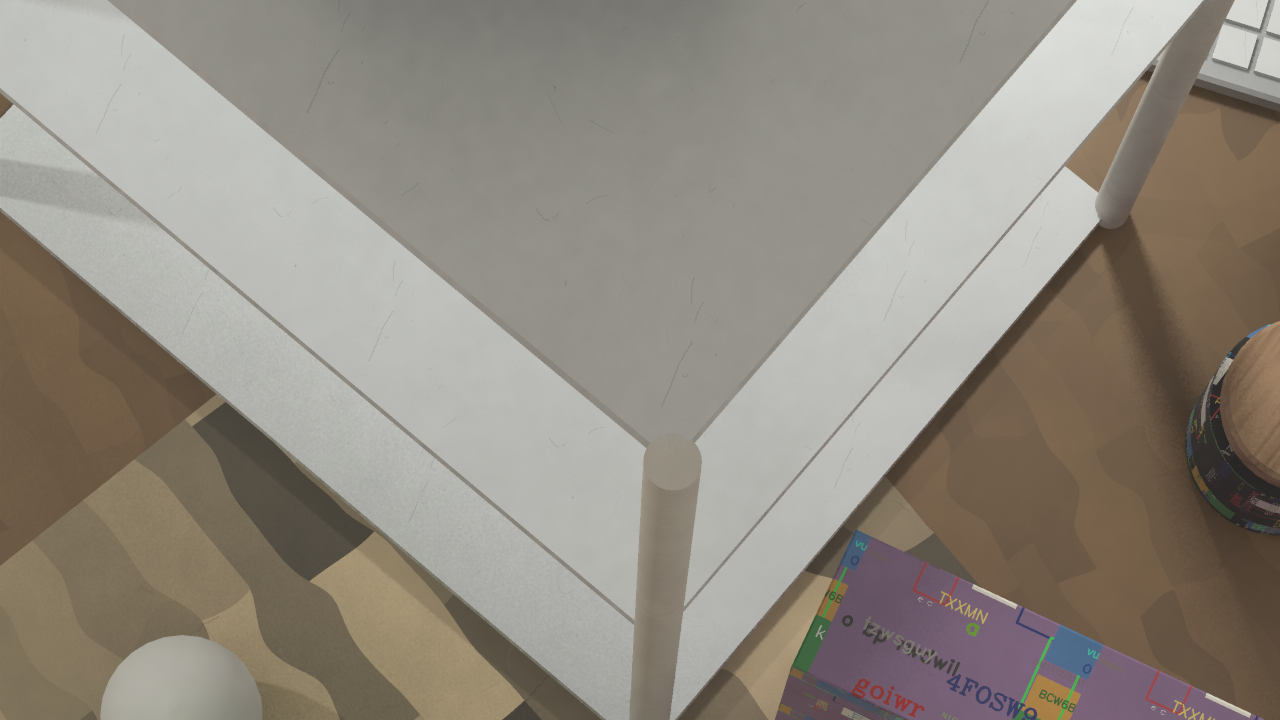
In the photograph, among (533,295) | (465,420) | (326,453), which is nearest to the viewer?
(533,295)

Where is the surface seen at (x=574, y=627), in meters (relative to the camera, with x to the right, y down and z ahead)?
(-0.028, 0.113, 1.688)

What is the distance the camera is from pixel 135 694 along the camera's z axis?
162.8cm

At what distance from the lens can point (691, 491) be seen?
1095mm

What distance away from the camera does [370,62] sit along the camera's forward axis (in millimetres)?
1109

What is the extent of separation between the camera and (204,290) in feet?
5.642

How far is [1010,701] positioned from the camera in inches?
55.57

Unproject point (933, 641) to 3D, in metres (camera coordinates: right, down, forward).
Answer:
(0.104, 0.100, 1.416)

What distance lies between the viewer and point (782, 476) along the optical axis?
1.394 m

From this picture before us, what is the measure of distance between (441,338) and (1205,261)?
462mm

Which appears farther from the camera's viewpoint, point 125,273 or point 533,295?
point 125,273

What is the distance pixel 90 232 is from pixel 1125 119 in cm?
45.3

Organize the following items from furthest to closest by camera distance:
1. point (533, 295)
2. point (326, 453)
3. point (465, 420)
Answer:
point (326, 453) > point (465, 420) > point (533, 295)

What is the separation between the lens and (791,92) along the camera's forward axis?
1108mm

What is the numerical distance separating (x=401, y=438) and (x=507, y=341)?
1.017 feet

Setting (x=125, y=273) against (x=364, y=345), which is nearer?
(x=364, y=345)

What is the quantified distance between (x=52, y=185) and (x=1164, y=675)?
1.878ft

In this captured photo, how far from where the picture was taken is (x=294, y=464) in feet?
5.623

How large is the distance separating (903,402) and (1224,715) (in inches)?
13.09

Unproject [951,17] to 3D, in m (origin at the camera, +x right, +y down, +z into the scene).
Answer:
(0.087, -0.095, 1.113)

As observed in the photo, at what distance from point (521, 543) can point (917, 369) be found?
0.609 ft

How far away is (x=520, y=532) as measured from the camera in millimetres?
1697
